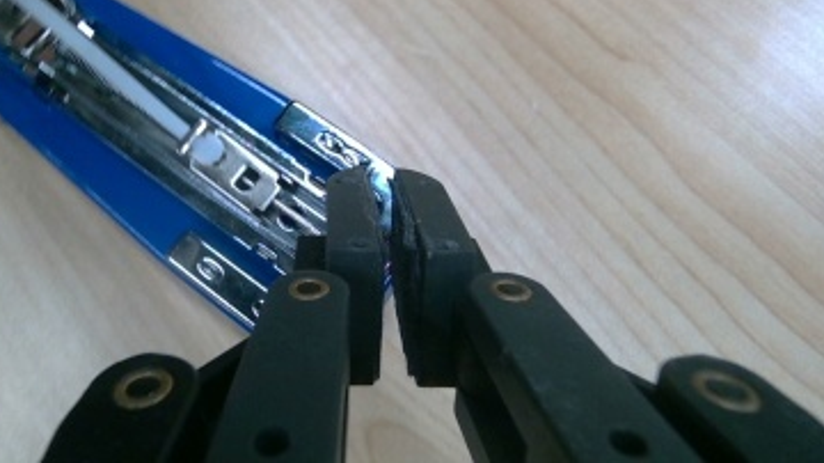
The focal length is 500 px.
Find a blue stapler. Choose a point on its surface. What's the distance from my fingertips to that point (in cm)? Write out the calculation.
Where the fingertips would meet: at (379, 216), depth ≈ 11.2 cm
Blue stapler: at (204, 159), depth ≈ 12.0 cm
Forward = object depth − fingertip depth = 12.0 − 11.2 = 0.8 cm
Right of the fingertips ≈ -4.1 cm
Down from the fingertips ≈ -1.3 cm
Distance = √(forward² + right² + down²) = √(0.8² + (-4.1)² + (-1.3)²) = 4.4 cm
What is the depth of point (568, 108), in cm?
14.9
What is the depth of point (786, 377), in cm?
12.6
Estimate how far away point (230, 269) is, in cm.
11.3
